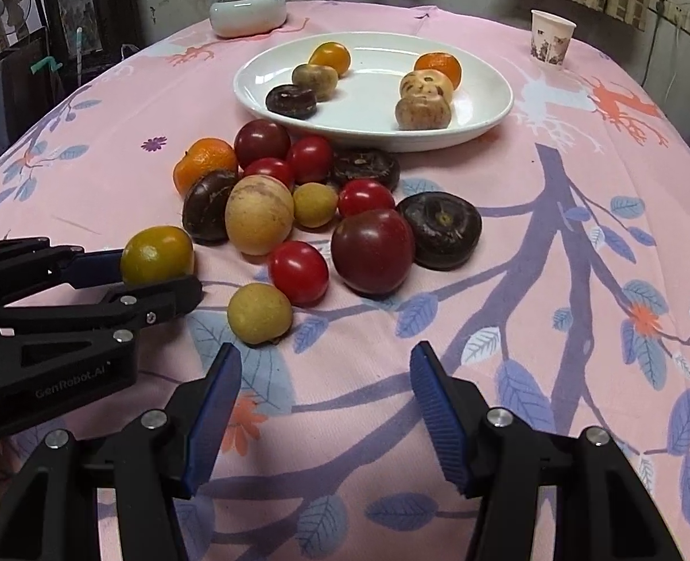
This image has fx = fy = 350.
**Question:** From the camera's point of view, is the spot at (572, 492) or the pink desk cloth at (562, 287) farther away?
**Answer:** The pink desk cloth at (562, 287)

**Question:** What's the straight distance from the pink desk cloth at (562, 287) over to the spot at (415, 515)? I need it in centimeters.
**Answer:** Around 14.3 centimetres

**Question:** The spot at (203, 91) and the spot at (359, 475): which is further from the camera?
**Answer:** The spot at (203, 91)

